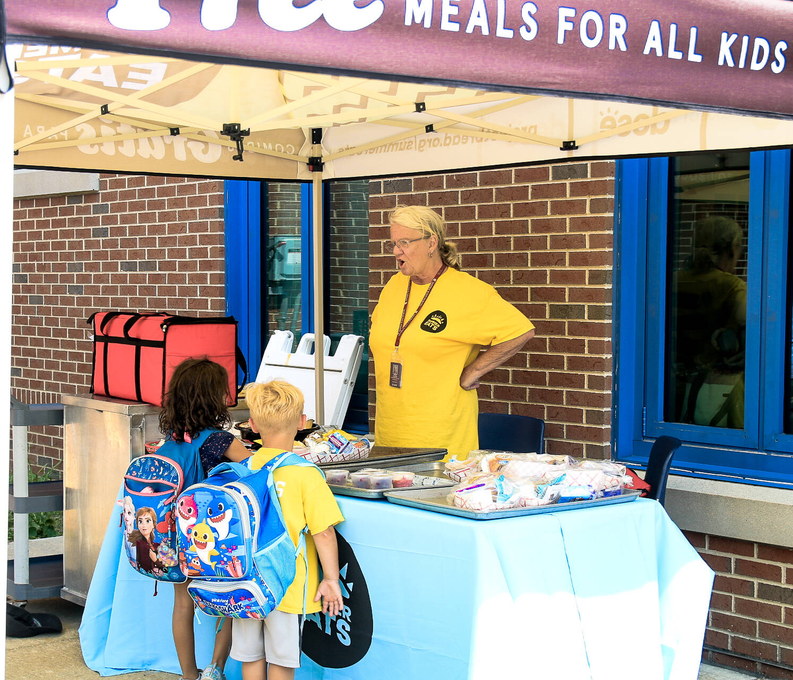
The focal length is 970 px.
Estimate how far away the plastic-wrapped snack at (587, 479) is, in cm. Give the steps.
Endpoints: (564, 479), (605, 481)
True size ~ 13.4 cm
Apparent size = sqrt((605 - 564)**2 + (481 - 479)**2) = 41 px
Distance = focal length * true size / apparent size = 970 * 13.4 / 41 = 317.0 cm
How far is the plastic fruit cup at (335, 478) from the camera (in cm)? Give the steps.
Endpoints: (325, 475), (349, 477)
True size ~ 8.5 cm
Apparent size = sqrt((349 - 325)**2 + (477 - 475)**2) = 24 px
Distance = focal length * true size / apparent size = 970 * 8.5 / 24 = 343.5 cm
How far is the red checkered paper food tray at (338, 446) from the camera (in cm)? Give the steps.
Endpoints: (295, 451), (372, 443)
True size ~ 29.2 cm
Apparent size = sqrt((372 - 295)**2 + (451 - 443)**2) = 77 px
Distance = focal length * true size / apparent size = 970 * 29.2 / 77 = 367.8 cm
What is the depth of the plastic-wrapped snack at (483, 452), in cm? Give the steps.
Endpoints: (469, 451), (513, 452)
True size ~ 16.8 cm
Apparent size = sqrt((513 - 469)**2 + (452 - 451)**2) = 44 px
Distance = focal length * true size / apparent size = 970 * 16.8 / 44 = 370.4 cm
